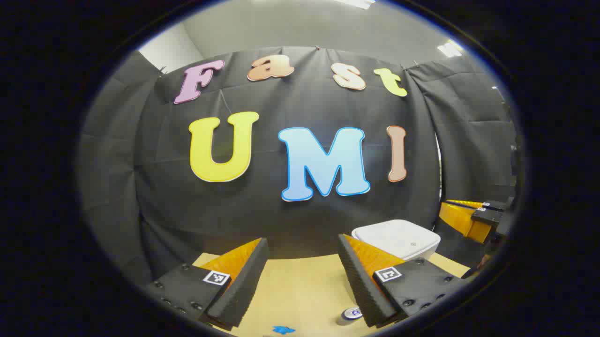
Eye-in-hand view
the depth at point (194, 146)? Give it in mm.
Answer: 563
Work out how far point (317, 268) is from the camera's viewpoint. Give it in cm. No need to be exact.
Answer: 55
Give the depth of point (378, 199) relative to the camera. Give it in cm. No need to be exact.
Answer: 64
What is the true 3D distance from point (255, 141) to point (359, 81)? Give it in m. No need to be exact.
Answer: 0.71
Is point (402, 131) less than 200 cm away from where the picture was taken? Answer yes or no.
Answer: Yes.
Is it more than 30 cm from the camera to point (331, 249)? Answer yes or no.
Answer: Yes.
